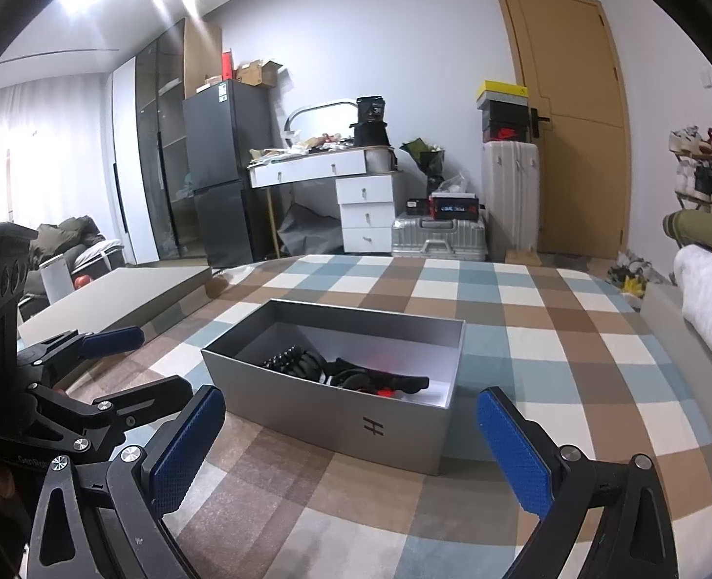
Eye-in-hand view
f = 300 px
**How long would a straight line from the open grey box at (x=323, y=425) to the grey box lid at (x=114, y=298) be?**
18.4 inches

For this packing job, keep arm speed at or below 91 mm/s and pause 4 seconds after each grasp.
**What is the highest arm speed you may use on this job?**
The highest arm speed I may use is 91 mm/s.

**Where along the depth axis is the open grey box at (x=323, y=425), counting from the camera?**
7.0 inches

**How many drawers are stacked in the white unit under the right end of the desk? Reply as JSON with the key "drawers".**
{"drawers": 3}

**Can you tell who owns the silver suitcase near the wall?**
No, I can't tell from the photo who owns it.

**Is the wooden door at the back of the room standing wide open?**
No, the wooden door is shut.

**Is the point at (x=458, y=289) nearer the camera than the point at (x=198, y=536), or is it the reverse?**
the point at (x=198, y=536)

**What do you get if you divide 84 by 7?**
It's 12.

